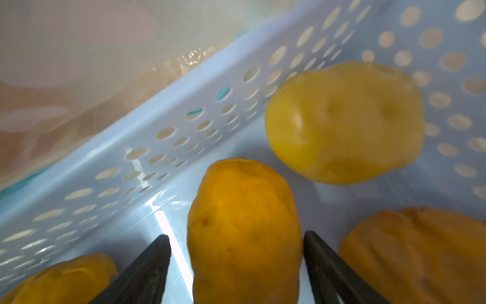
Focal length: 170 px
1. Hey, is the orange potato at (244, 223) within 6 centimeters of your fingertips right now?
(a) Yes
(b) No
(a)
